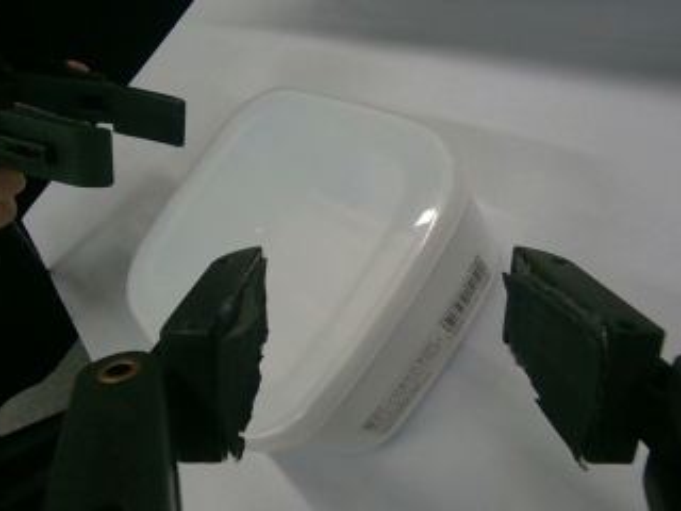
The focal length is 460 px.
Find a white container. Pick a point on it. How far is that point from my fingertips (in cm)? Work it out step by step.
Where the fingertips would meet: at (384, 282), depth ≈ 11.2 cm
White container: at (324, 182), depth ≈ 15.5 cm
Ahead = object depth − fingertip depth = 15.5 − 11.2 = 4.3 cm
Right of the fingertips ≈ -1.7 cm
Down from the fingertips ≈ -3.1 cm
Total distance = √(ahead² + right² + down²) = √(4.3² + (-1.7)² + (-3.1)²) = 5.6 cm
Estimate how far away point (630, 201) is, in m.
0.165
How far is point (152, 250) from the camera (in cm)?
19.2
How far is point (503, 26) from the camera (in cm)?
23.3
